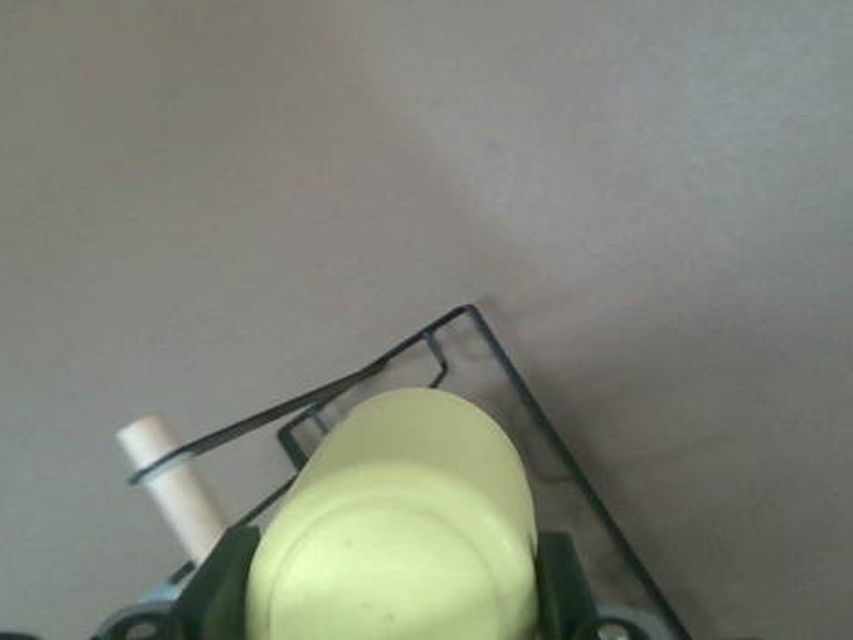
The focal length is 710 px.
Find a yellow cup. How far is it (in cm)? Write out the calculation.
Pixel: (392, 598)
Edges: (252, 565), (534, 565)
Apparent size = 534 - 252 = 282 px
True size ~ 5.5 cm
Distance from the camera = focal length * true size / apparent size = 710 * 5.5 / 282 = 13.8 cm
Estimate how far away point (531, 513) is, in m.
0.163
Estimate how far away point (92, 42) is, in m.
0.414
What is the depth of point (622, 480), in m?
0.347
